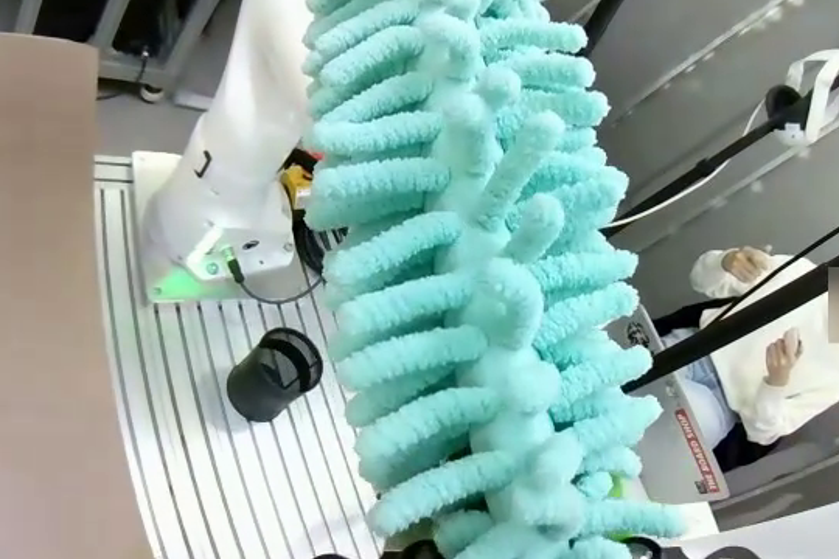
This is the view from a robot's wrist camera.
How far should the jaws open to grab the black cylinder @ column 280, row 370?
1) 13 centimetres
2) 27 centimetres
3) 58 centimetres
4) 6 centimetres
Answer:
4
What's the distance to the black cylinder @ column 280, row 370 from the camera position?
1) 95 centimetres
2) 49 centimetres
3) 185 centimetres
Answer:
2
